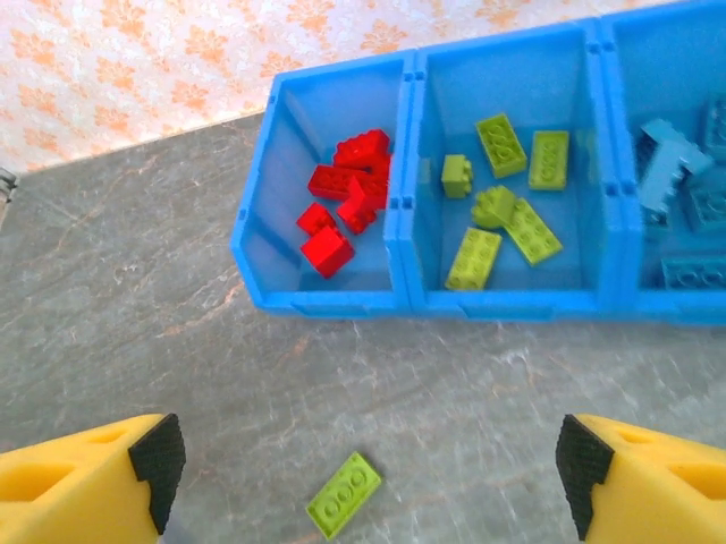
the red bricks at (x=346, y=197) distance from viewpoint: 48.2 centimetres
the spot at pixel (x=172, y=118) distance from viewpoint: 66.1 centimetres
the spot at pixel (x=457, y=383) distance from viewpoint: 38.7 centimetres
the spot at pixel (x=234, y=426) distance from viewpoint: 43.5 centimetres
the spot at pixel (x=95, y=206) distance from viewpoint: 64.8 centimetres
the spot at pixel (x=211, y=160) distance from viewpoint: 60.9 centimetres
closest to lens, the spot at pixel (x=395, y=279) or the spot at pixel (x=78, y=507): The spot at pixel (x=78, y=507)
